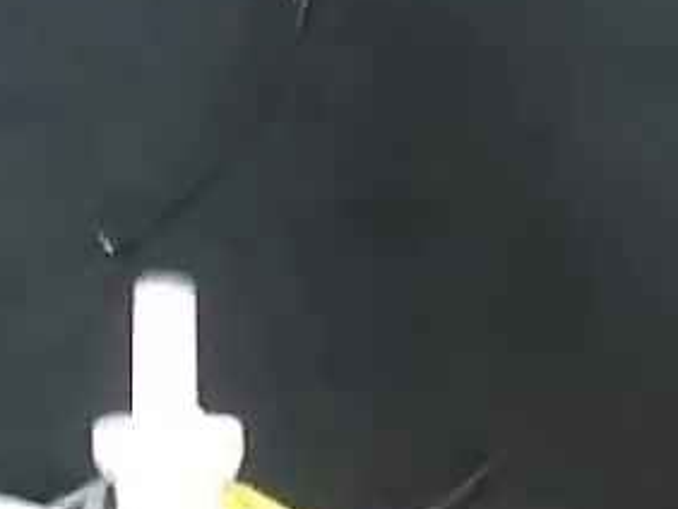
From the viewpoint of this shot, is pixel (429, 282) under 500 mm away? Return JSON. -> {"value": true}
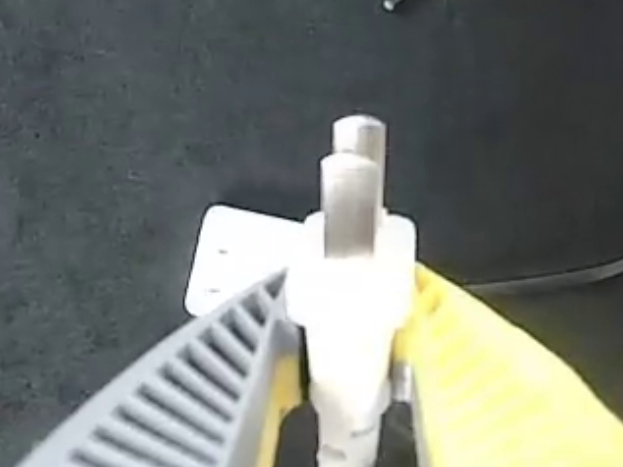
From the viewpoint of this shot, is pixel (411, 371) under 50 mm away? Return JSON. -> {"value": false}
